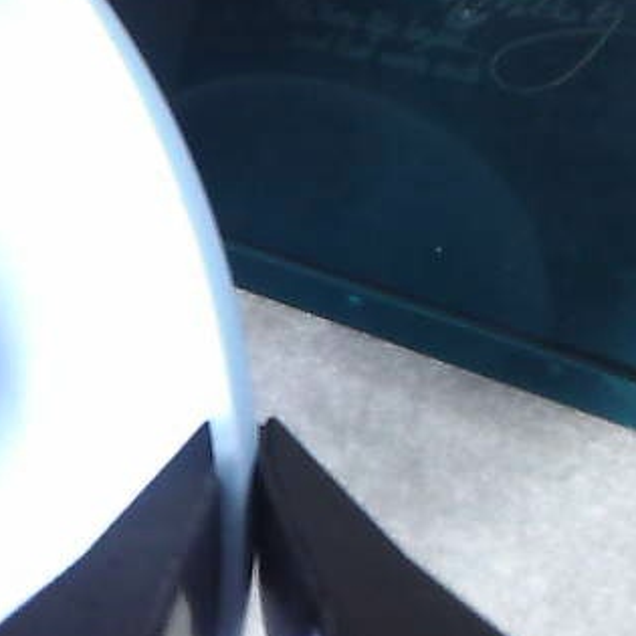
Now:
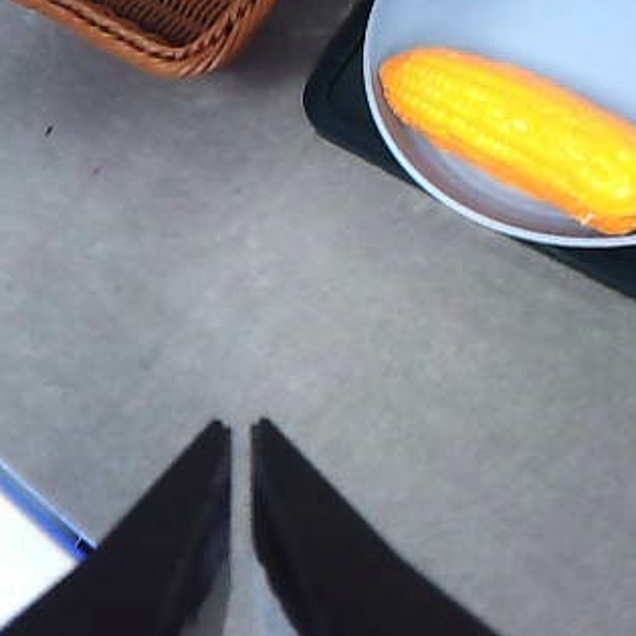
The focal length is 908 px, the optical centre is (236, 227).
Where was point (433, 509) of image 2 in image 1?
out of view
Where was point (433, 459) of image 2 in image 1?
out of view
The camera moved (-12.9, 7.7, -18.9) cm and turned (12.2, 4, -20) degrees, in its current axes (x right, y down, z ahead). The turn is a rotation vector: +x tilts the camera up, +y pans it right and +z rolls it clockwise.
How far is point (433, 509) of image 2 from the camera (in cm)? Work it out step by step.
In image 1: out of view, so can't triangulate
Estimated depth ≈ 38.0 cm
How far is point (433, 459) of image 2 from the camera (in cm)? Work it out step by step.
In image 1: out of view, so can't triangulate
Estimated depth ≈ 38.7 cm
